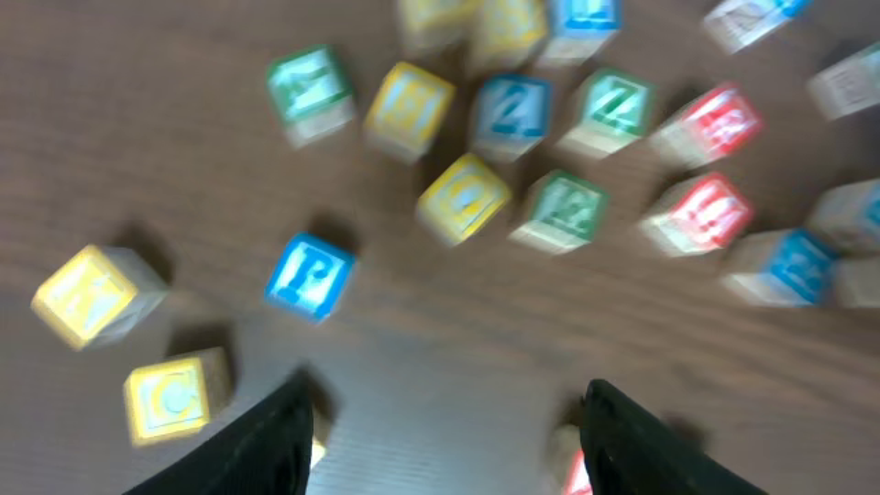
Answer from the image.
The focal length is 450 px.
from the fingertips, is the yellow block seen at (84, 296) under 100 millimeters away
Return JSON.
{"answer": false}
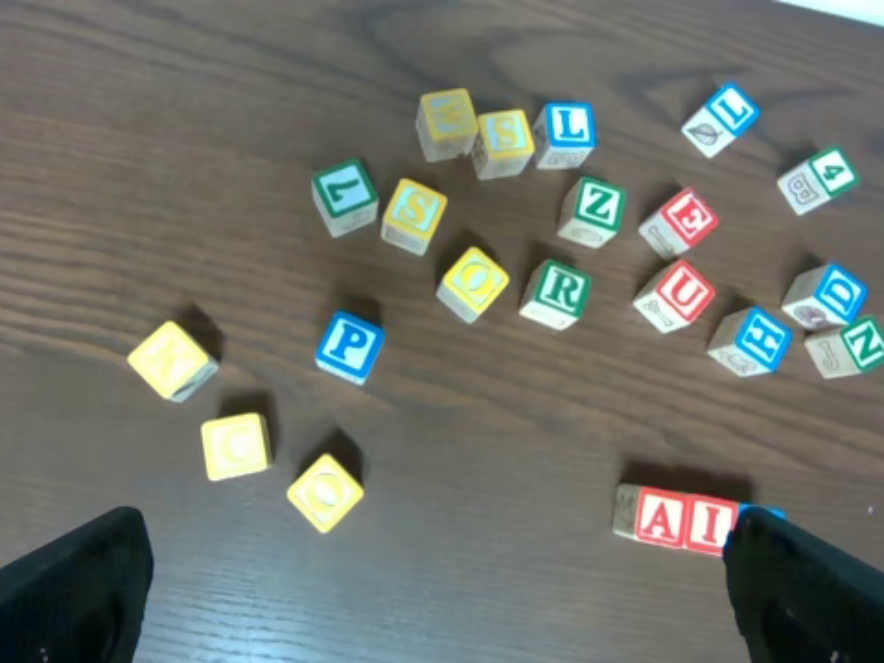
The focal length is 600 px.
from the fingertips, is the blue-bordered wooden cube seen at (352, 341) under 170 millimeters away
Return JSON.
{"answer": false}
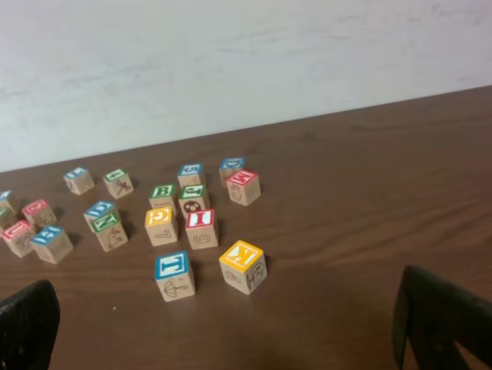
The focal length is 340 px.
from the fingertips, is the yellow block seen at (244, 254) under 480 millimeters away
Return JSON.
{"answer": true}
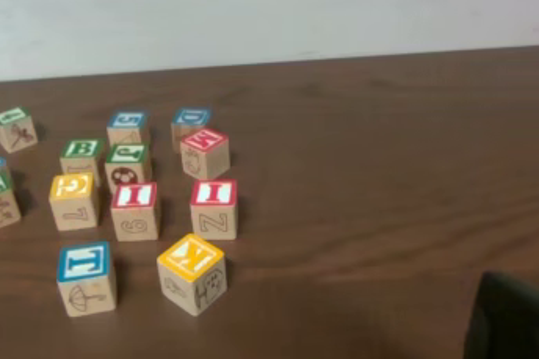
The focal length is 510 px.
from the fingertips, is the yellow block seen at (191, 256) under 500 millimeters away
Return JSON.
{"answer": true}
